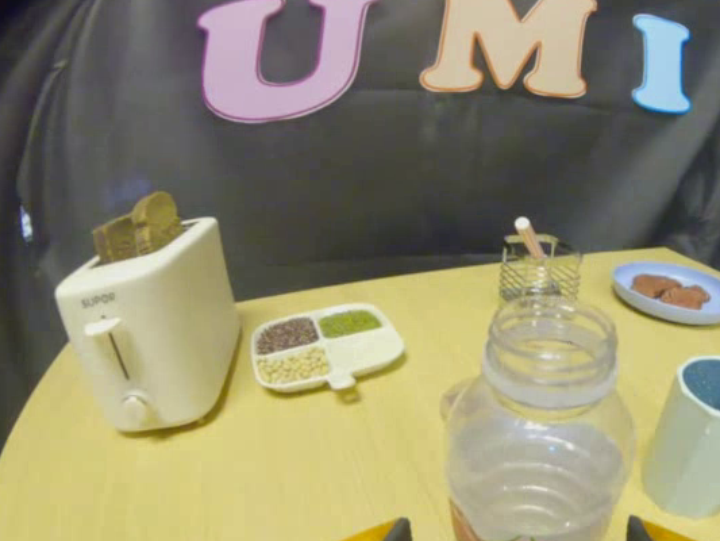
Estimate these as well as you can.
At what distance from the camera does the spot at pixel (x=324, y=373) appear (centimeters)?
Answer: 39.5 cm
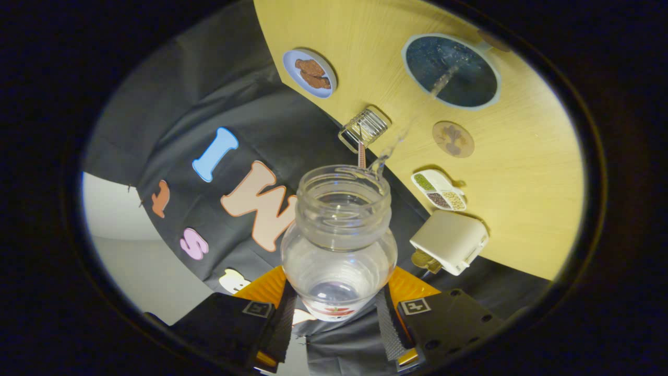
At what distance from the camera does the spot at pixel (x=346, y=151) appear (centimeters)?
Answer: 69.2 cm
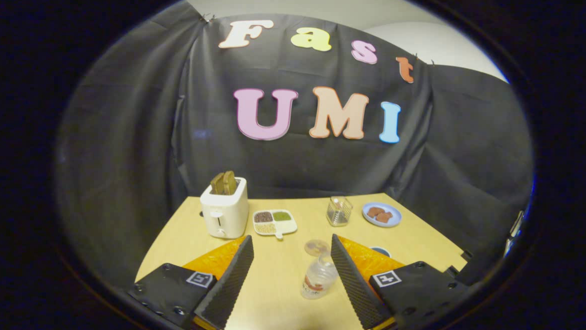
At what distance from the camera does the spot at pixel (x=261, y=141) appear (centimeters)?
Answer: 81.0 cm
